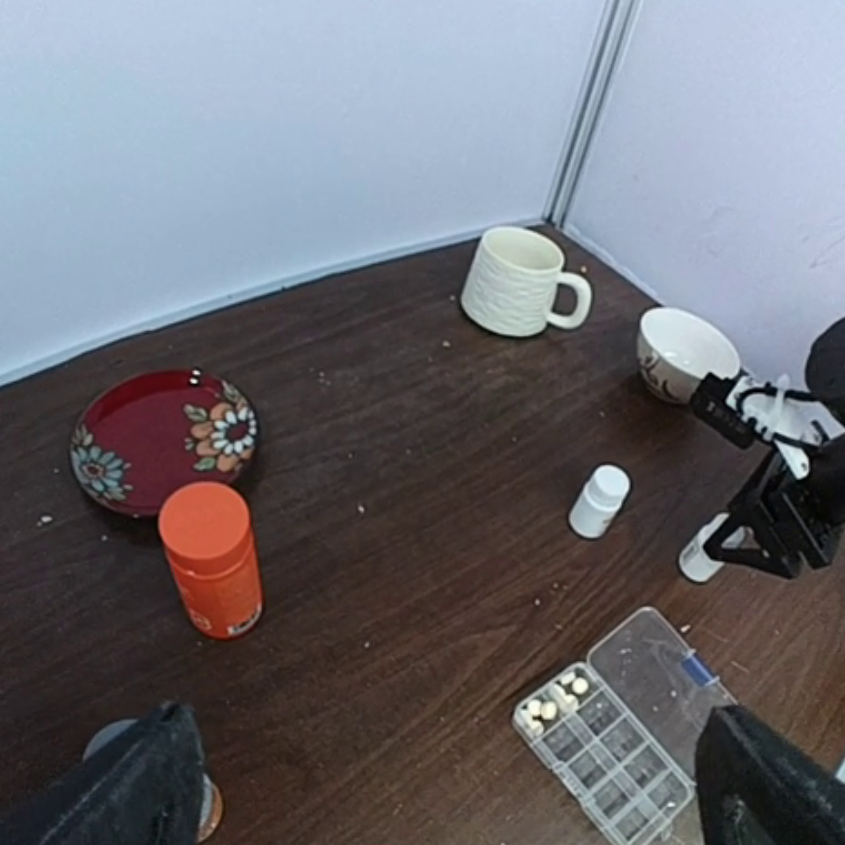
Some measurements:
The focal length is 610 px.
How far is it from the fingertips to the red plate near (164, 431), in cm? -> 44.9 cm
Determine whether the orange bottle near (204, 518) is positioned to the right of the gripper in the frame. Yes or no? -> No
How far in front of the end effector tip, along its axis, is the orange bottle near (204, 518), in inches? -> 8.0 in
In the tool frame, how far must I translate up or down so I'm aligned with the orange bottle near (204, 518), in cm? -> 8.6 cm down
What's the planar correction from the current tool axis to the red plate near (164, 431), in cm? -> 23.8 cm left, 10.6 cm down
